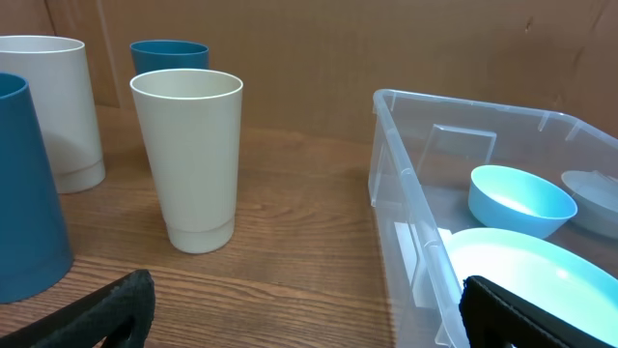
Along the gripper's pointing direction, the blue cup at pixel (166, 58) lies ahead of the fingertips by 29.5 cm.
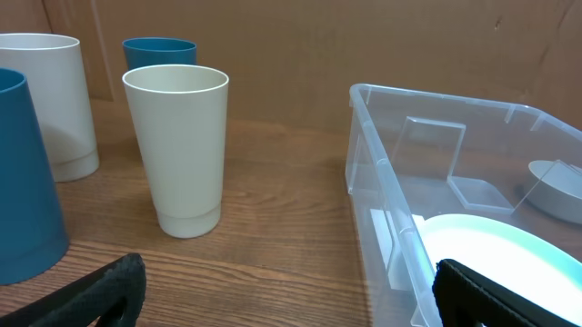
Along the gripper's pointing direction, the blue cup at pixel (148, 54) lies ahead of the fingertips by 29.5 cm.
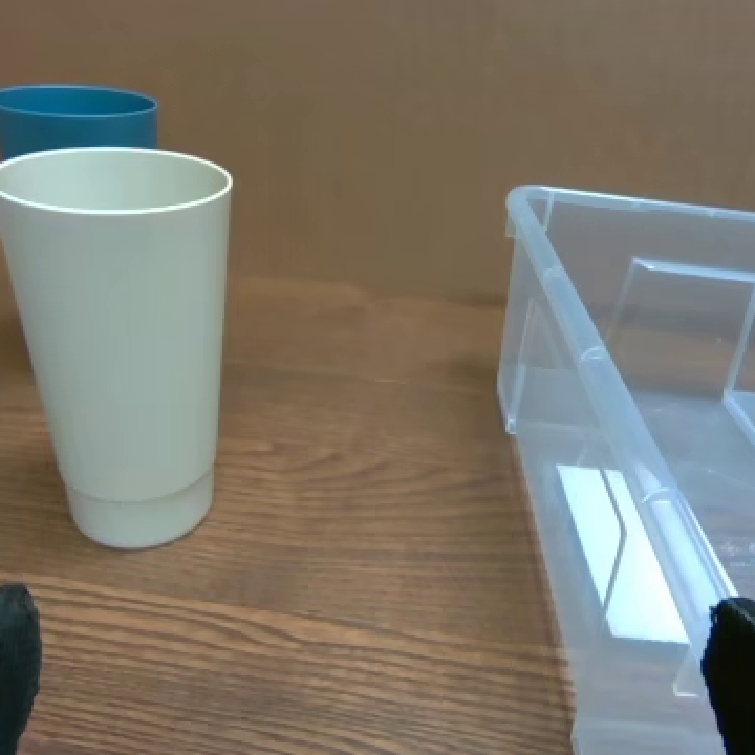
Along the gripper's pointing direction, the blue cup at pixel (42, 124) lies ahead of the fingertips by 29.5 cm.
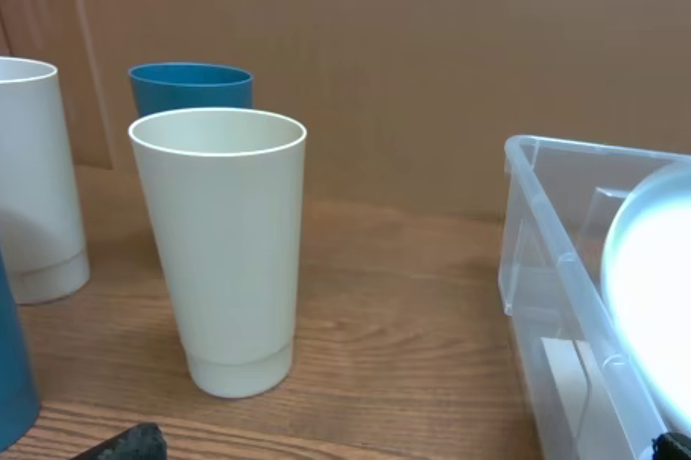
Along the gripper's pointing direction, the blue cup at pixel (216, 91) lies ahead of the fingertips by 30.3 cm.
